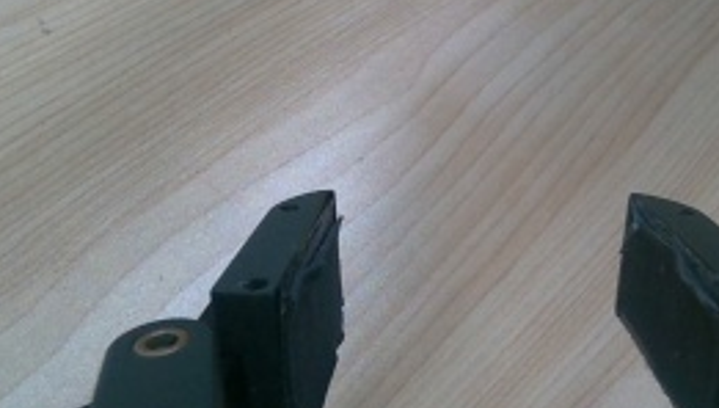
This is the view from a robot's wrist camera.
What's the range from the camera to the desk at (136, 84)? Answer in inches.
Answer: 7.7 in
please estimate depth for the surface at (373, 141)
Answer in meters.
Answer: 0.197 m
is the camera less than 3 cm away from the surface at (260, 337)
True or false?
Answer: false
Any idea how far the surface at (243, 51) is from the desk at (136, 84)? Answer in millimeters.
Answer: 35 mm
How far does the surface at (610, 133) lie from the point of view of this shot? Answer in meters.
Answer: 0.210 m
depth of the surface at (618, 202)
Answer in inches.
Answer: 7.8 in
